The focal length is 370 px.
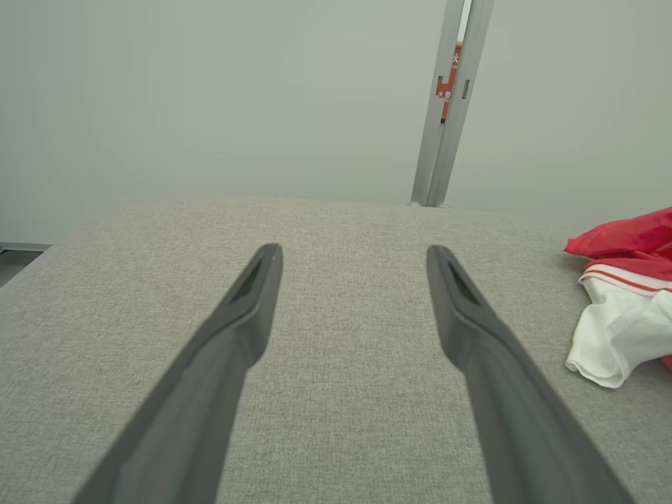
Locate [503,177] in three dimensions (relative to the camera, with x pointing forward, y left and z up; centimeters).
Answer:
(76.8, -36.4, 16.1)

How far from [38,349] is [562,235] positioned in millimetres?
520

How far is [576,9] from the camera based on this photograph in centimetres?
59.7

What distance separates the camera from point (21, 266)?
2.830 ft

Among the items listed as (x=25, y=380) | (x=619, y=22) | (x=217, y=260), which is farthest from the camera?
(x=619, y=22)

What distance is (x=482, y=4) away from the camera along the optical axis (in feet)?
1.96

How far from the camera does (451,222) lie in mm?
434

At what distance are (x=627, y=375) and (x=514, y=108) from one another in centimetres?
60.1

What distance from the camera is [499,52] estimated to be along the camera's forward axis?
0.64m

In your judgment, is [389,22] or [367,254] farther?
[389,22]

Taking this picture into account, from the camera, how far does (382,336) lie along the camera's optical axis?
0.884 ft

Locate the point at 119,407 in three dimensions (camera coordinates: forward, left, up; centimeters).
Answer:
(21.7, 12.8, -9.3)

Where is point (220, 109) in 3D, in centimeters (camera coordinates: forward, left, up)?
(68.9, 22.1, 27.6)

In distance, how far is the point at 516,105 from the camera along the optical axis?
0.69 metres

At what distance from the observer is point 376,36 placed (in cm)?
62.2

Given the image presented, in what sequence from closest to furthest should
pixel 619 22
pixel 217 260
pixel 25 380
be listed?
pixel 25 380, pixel 217 260, pixel 619 22

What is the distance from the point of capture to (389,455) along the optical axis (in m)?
0.20

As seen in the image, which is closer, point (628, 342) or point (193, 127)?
point (628, 342)

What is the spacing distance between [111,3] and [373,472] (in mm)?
784

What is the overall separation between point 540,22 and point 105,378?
2.641 ft

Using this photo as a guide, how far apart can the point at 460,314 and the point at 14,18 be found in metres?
0.89

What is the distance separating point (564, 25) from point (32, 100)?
39.62 inches

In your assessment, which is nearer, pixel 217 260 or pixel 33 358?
pixel 33 358
